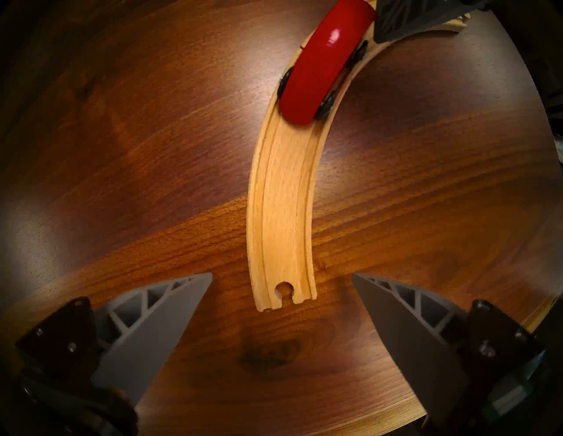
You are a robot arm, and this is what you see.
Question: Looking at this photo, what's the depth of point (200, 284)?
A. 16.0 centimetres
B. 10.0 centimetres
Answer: B

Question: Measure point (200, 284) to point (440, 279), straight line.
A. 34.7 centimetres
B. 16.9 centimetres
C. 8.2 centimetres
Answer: B

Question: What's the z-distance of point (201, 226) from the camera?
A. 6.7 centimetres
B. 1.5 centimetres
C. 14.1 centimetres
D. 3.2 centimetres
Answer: C

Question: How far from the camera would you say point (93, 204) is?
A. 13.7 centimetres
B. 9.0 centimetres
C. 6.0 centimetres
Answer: A

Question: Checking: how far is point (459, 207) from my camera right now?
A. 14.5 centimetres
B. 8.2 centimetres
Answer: A

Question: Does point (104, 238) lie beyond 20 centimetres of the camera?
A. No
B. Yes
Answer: A

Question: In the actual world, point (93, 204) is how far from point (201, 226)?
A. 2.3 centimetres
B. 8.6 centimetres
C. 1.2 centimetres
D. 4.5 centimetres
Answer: B

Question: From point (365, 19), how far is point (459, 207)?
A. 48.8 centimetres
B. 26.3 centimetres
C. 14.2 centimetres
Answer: C

